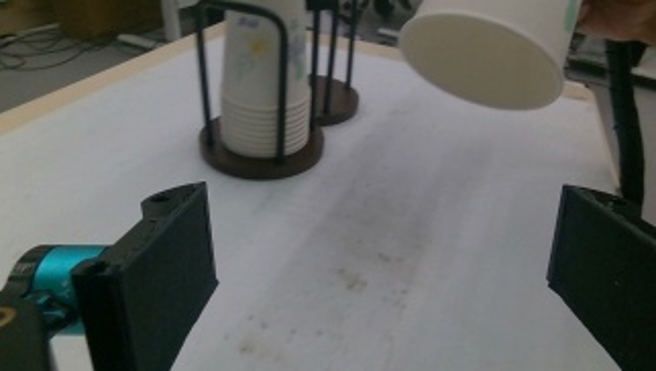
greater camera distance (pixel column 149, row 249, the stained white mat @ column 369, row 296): the stained white mat @ column 369, row 296
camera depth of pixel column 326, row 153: 400 mm
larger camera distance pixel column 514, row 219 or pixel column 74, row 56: pixel column 74, row 56
